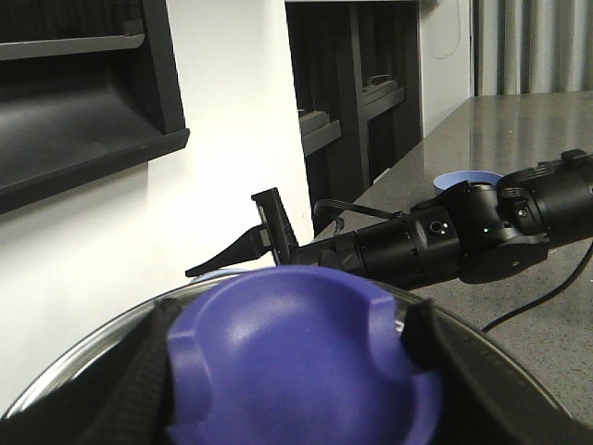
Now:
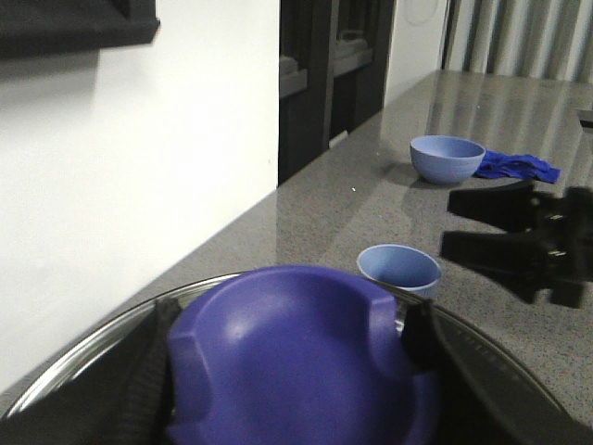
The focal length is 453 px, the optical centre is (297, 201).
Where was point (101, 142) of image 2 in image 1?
[155, 226]
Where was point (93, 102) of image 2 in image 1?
[146, 196]
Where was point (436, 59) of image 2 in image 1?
[469, 87]
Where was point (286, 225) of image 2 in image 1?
hidden
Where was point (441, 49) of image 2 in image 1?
[472, 77]
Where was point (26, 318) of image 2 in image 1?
hidden
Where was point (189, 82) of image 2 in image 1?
[221, 164]
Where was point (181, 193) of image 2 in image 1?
hidden
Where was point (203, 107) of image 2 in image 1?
[236, 181]
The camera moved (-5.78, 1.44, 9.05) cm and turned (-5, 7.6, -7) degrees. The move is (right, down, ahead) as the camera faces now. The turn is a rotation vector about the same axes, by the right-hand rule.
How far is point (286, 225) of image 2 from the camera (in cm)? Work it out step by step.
In image 1: hidden, so can't triangulate
Depth by eye ≈ 73.0 cm
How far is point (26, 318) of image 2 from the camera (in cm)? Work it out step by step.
In image 1: hidden, so can't triangulate
Depth by eye ≈ 43.5 cm
